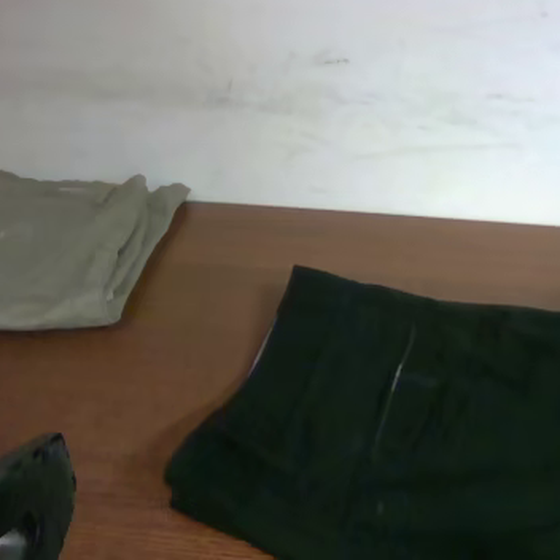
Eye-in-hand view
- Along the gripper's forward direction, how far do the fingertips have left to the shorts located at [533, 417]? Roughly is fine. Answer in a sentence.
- The remaining forward travel before the fingers are even with the shorts located at [533, 417] is 20 centimetres.
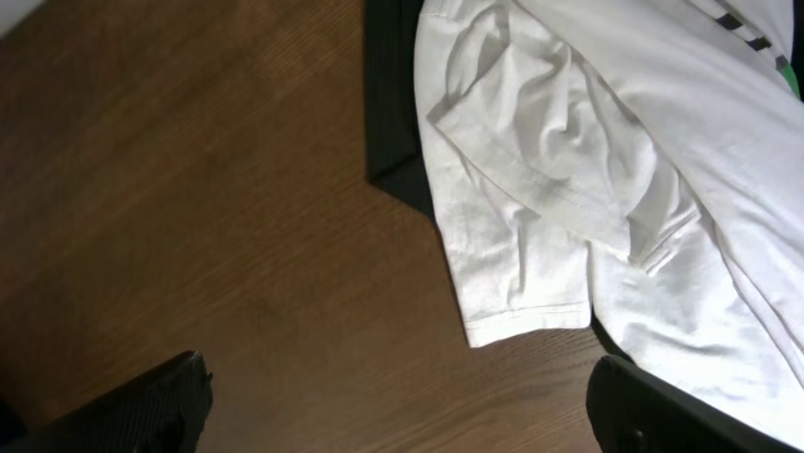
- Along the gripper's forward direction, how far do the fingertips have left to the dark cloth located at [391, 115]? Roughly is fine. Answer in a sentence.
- The remaining forward travel before the fingers are even with the dark cloth located at [391, 115] is 21 centimetres.
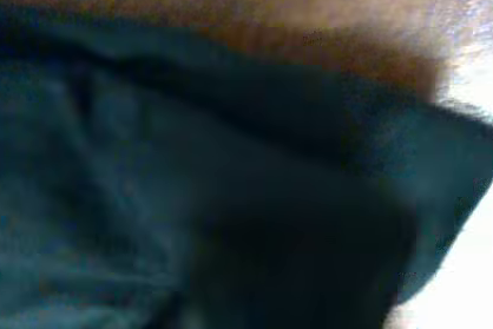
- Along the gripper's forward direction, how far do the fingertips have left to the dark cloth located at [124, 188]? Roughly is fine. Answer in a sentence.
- The remaining forward travel before the fingers are even with the dark cloth located at [124, 188] is 1 centimetre.
